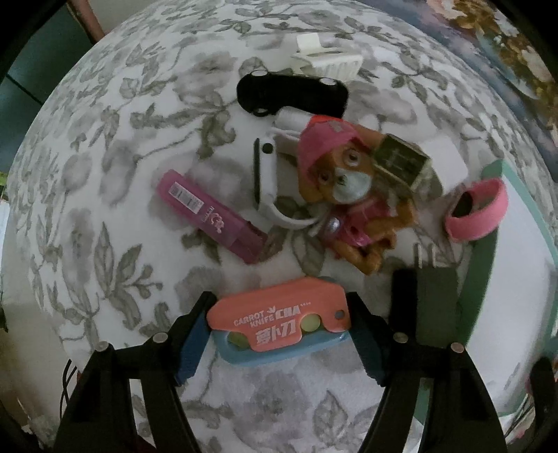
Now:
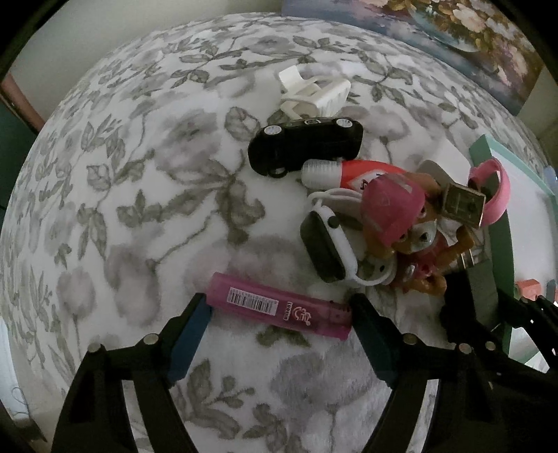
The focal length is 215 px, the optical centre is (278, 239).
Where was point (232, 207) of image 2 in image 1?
[211, 129]
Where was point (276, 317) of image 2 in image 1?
[197, 216]
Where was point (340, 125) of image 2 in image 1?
[323, 82]
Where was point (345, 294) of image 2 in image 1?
[271, 229]
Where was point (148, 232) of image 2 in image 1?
[145, 134]
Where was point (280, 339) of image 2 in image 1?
[199, 246]
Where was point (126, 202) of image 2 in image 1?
[140, 109]
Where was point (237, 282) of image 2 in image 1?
[184, 182]
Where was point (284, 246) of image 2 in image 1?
[236, 169]
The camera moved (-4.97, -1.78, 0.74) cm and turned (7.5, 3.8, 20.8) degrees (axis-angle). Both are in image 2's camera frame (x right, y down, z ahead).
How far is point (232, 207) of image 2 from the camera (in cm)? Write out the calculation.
Match in image 1: (211, 129)
Lens distortion: too large to triangulate
Estimated depth ≈ 13.0 cm
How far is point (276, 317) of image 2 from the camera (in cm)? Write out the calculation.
Match in image 1: (197, 216)
Lens distortion: small
Corrected for the turn = (197, 216) rotated by (-7.5, -3.8, -20.8) degrees = (182, 277)
Parallax in x = 182 - 276 = -94 px
Pixels from centre = 182 - 278 = -96 px
Depth = (focal length × move right - pixels from centre × move ahead) / parallax = (215 × (-4.97) - (-96) × 0.74) / (-94) = (-1068.55 - (-71.04)) / (-94) = -997.51 / (-94) = 10.6 cm
